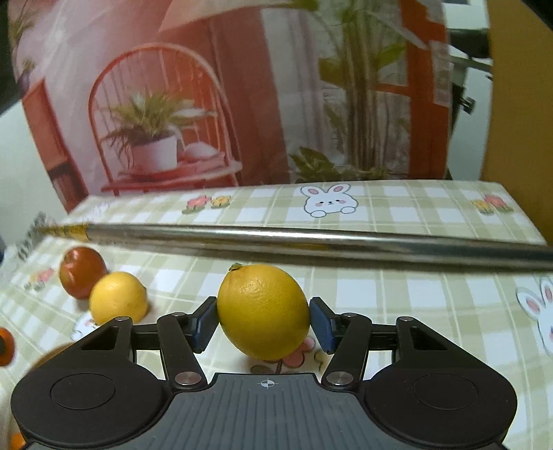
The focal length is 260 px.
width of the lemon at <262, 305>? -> Close to 45 millimeters.
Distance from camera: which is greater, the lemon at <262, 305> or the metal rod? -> The more distant is the metal rod.
